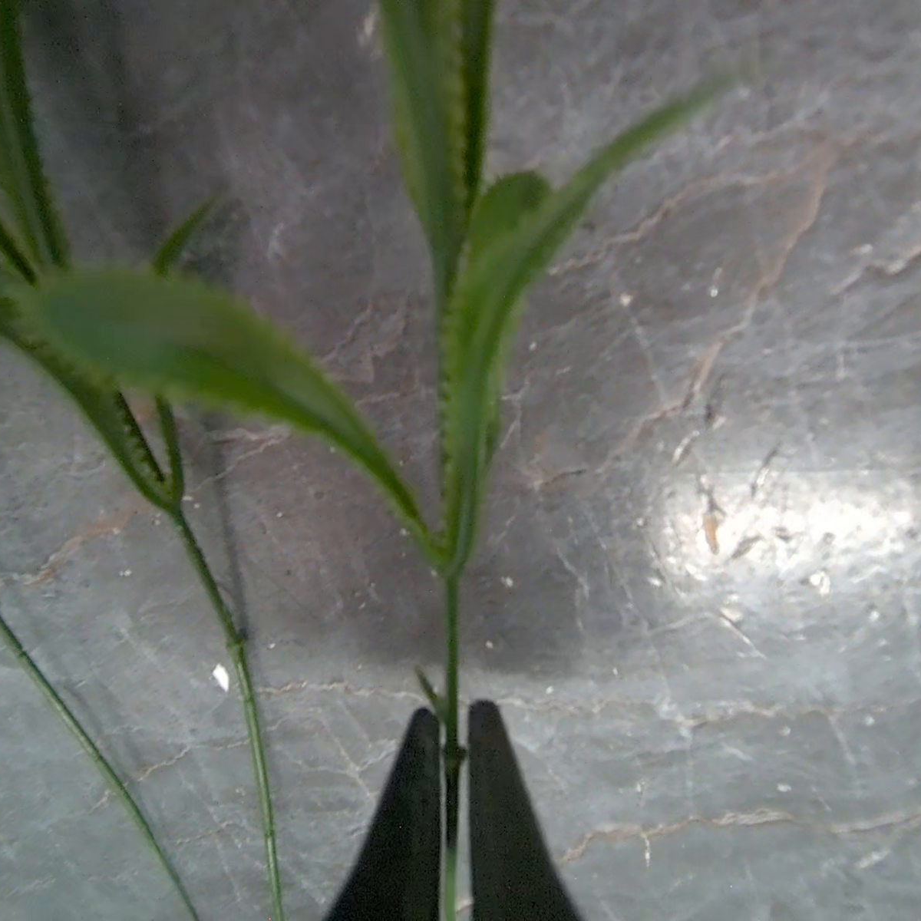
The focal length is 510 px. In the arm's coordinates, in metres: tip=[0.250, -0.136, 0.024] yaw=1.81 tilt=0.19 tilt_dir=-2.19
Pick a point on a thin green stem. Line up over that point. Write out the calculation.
Thin green stem: at (452, 638)
Spot straight below the gripper: (459, 681)
Error right in the picture: about -0.001 m
Error up in the picture: about 0.009 m
Picture right, in the arm's axes = (cos(yaw), sin(yaw)) = (cos(1.81), sin(1.81)) = (-0.237, 0.972)
Picture up, in the arm's axes = (-sin(yaw), cos(yaw)) = (-0.972, -0.237)
Move = error right * picture right + error up * picture up = -0.001 * (-0.237, 0.972) + 0.009 * (-0.972, -0.237) = (-0.009, -0.003) m
Target = tip + move = (0.250, -0.136) + (-0.009, -0.003) = (0.241, -0.139) m
Distance to move = sqrt((-0.009)^2 + (-0.003)^2) = 0.009 m
Lined up to begin with (within 0.02 m)? 0.009 < 0.02, so yes
